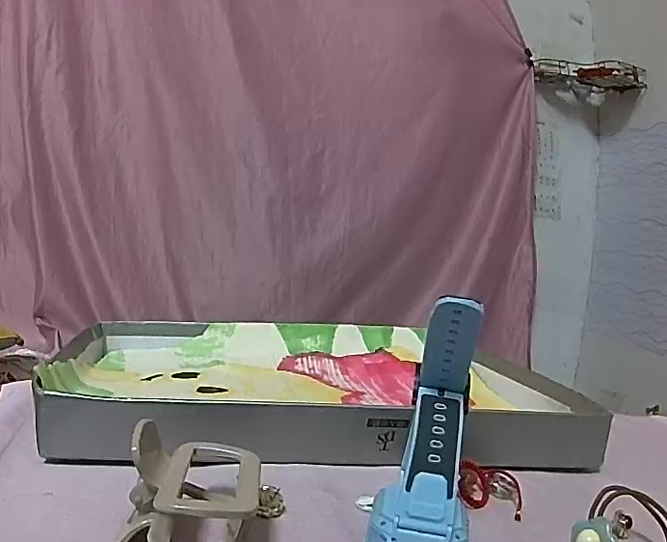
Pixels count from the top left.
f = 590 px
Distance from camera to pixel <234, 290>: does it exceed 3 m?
No

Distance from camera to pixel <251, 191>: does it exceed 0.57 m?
Yes

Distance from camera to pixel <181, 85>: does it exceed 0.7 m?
Yes

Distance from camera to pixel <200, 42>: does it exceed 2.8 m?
No

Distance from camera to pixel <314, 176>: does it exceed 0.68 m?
Yes

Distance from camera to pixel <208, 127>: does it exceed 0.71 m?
Yes

